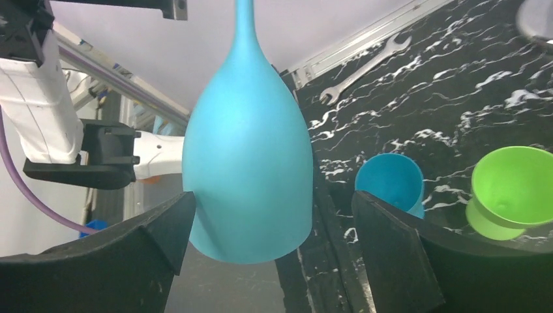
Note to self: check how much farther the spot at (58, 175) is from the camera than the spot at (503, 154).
0.061 m.
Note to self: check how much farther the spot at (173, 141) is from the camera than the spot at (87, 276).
0.388 m.
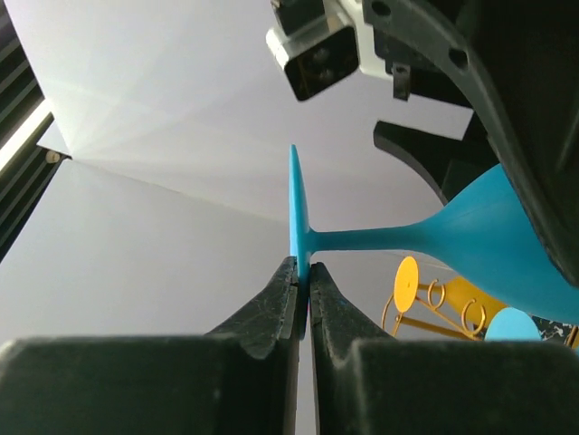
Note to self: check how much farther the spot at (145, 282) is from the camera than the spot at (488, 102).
0.641 m.
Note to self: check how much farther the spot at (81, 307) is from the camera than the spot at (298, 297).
0.599 m.
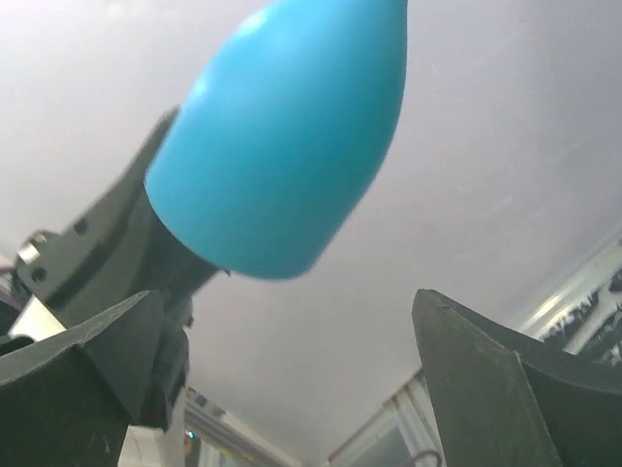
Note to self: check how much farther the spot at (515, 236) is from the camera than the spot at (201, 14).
0.165 m.
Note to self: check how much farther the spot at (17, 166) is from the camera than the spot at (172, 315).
0.336 m.
